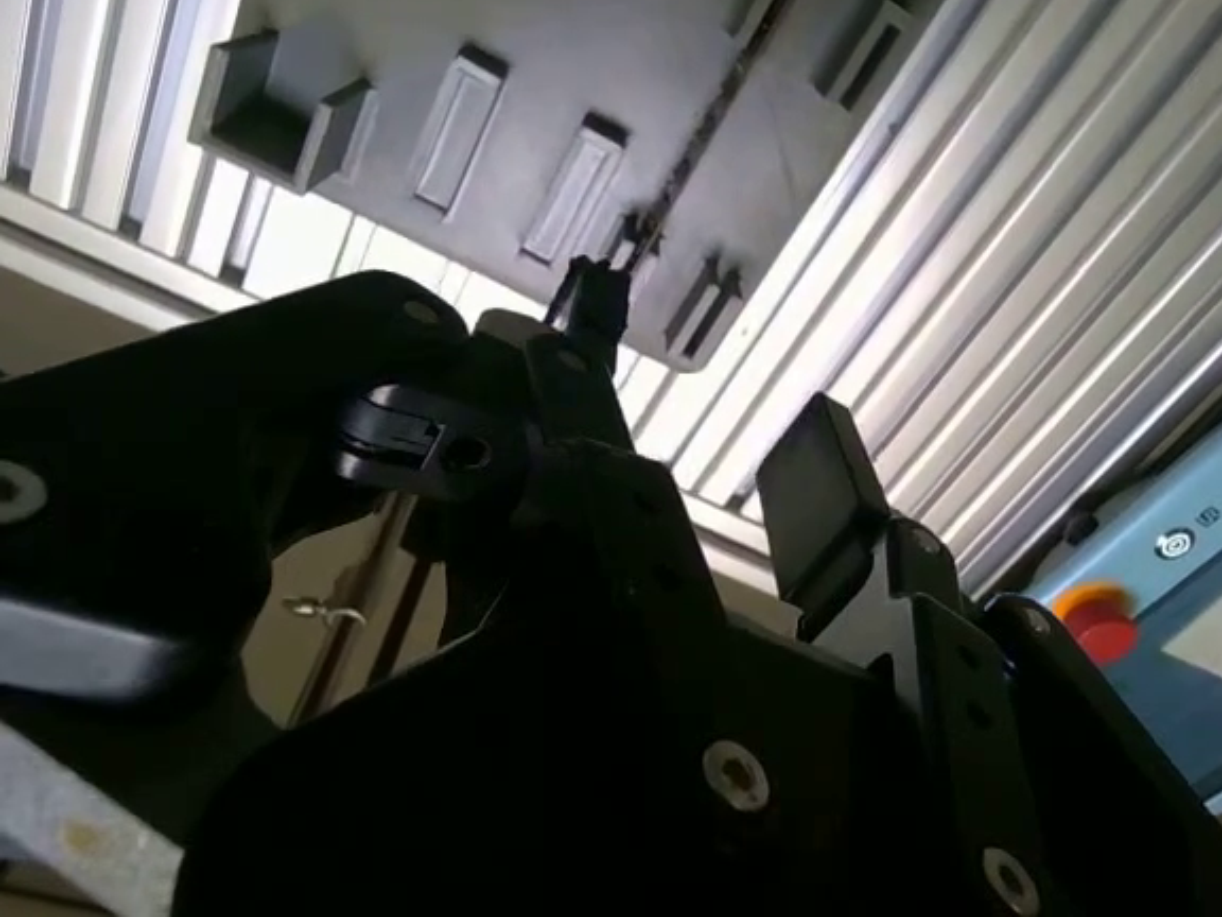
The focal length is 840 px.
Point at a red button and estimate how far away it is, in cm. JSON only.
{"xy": [1100, 625], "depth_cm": 36.2}
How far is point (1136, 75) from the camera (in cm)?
30.3
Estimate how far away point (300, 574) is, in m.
0.562
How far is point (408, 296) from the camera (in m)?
0.105
